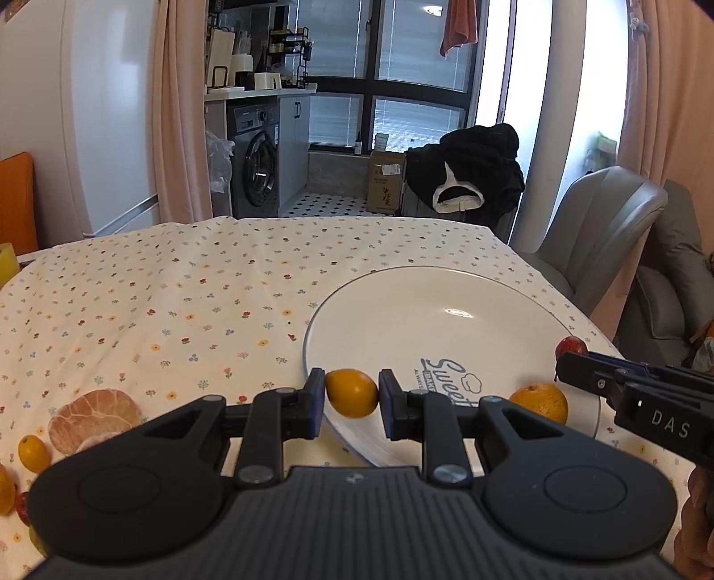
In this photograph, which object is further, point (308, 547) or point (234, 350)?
point (234, 350)

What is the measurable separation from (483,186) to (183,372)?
1.070 metres

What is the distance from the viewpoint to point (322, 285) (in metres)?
0.317

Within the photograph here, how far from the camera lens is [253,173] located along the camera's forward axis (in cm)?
161.9

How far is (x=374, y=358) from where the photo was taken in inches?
9.11

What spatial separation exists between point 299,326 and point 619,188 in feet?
3.445

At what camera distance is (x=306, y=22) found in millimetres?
2000

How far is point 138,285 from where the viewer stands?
290mm

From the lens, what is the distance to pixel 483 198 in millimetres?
1029

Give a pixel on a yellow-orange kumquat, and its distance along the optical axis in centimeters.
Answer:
[351,393], 13.4 centimeters

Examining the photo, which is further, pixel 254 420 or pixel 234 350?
pixel 234 350

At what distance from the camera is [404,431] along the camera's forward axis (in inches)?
3.98

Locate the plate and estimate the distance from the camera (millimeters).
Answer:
(402,312), 263 millimeters

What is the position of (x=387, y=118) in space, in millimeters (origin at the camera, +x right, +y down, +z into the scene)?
(262, -1451, 2389)

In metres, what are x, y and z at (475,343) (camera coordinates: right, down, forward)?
(0.097, 0.036, 0.253)

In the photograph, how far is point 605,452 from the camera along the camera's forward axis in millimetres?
54

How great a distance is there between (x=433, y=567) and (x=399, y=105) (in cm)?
278.1

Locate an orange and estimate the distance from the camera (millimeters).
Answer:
(540, 402), 167 millimeters

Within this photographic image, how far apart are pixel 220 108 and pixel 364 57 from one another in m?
1.545

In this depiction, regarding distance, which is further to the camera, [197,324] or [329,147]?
[329,147]

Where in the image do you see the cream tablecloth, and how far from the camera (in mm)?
[179,290], 287 mm
